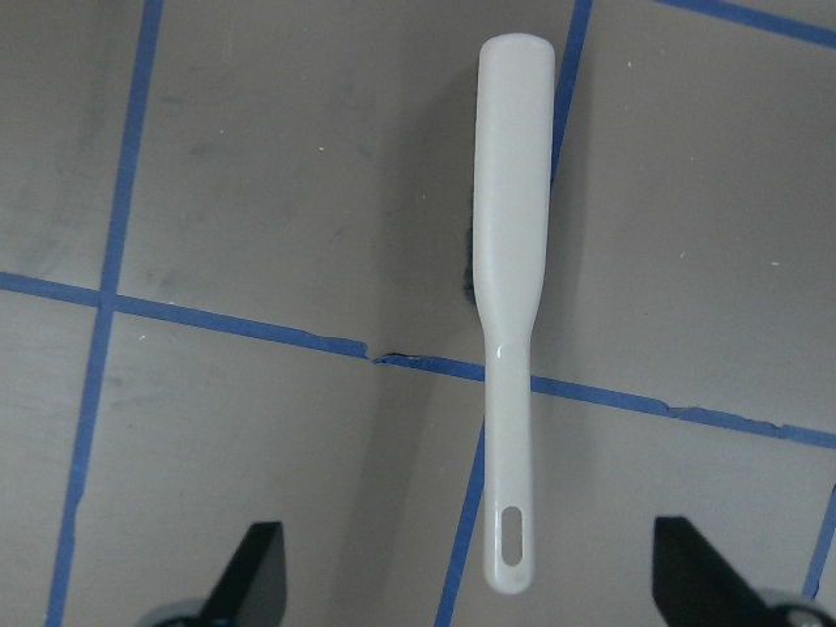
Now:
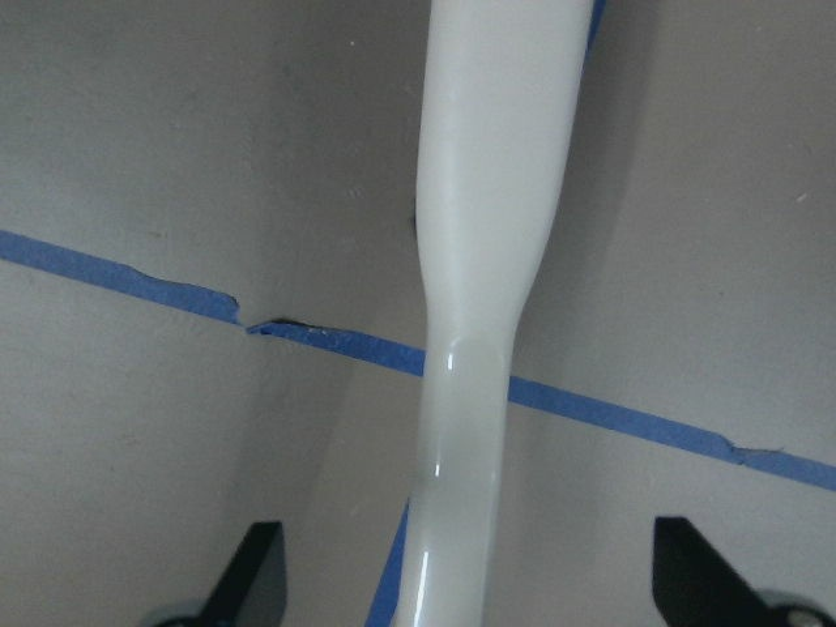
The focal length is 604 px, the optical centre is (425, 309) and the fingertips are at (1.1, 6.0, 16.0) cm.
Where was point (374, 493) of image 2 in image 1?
[452, 458]
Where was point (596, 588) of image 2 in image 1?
[596, 510]
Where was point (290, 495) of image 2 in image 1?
[401, 465]
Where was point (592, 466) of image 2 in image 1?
[584, 428]
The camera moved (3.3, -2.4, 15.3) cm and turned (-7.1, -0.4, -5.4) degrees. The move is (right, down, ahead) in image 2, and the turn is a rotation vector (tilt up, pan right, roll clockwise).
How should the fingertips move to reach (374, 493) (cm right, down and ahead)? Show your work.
Match in image 1: (452, 458)
Lens distortion: small
Corrected for the turn = (452, 458) rotated by (7.1, 0.4, 5.4) degrees = (445, 383)
Parallax in y = 383 − 493 = -110 px
Pixels from centre = 383 − 309 = 74 px
Depth = (focal length × move down − pixels from centre × move ahead) ÷ parallax = (604 × (-2.4) − 74 × 15.3) ÷ (-110) = (-1449.6 − 1132.2) ÷ (-110) = -2581.8 ÷ (-110) = 23.5 cm
Right of the camera = (x − centre x) × depth ÷ focal length = (374 − 425) × 23.5 ÷ 604 = -2.0 cm
Down from the camera = (y − centre y) × depth ÷ focal length = (493 − 309) × 23.5 ÷ 604 = 7.2 cm
Offset = (right, down, depth) − fingertips = (-2.0, 7.2, 23.5) − (1.1, 6.0, 16.0) = (-3.1, 1.2, 7.5) cm
Would closing now pinch that exact spot? no
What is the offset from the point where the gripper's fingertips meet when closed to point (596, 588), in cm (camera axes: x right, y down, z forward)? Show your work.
Match in image 1: (596, 510)
Lens distortion: small
Corrected for the turn = (596, 510) rotated by (7.1, 0.4, 5.4) degrees = (579, 445)
Parallax in y = 445 − 588 = -143 px
Pixels from centre = 445 − 309 = 136 px
Depth = (focal length × move down − pixels from centre × move ahead) ÷ parallax = (604 × (-2.4) − 136 × 15.3) ÷ (-143) = (-1449.6 − 2080.8) ÷ (-143) = -3530.4 ÷ (-143) = 24.7 cm
Right of the camera = (x − centre x) × depth ÷ focal length = (596 − 425) × 24.7 ÷ 604 = 7.0 cm
Down from the camera = (y − centre y) × depth ÷ focal length = (588 − 309) × 24.7 ÷ 604 = 11.4 cm
Offset = (right, down, depth) − fingertips = (7.0, 11.4, 24.7) − (1.1, 6.0, 16.0) = (5.9, 5.4, 8.7) cm
Would closing now pinch that exact spot? no
